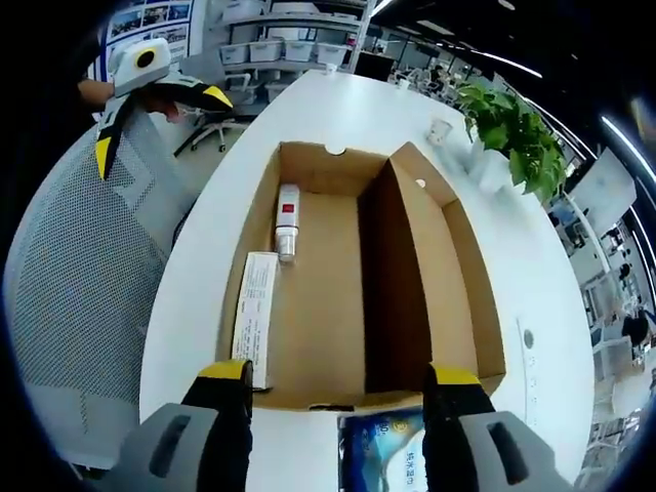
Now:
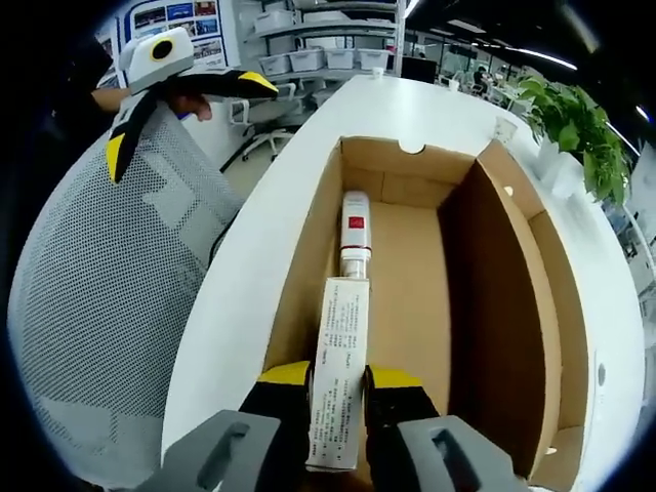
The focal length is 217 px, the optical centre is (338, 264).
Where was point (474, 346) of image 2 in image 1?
[381, 301]
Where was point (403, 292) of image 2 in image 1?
[323, 261]
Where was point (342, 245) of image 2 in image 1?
[277, 225]
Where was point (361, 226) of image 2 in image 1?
[292, 210]
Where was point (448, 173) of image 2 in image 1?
[365, 170]
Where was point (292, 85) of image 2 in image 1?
[247, 75]
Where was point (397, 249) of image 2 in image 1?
[320, 229]
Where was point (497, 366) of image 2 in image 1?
[397, 312]
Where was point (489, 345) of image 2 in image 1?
[390, 298]
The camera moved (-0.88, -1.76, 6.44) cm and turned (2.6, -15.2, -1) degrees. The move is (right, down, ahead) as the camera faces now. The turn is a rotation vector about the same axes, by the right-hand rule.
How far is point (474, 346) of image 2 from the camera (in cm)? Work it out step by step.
Match in image 1: (381, 301)
Lens distortion: too large to triangulate
Depth by eye ≈ 14.9 cm
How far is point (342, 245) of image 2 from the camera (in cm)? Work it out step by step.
Match in image 1: (277, 225)
Lens distortion: small
With the camera's turn undone = (277, 225) rotated by (-2.6, 15.2, 1) degrees = (337, 236)
Shift in y = 236 − 245 = -9 px, too small to triangulate
Depth by eye ≈ 19.4 cm
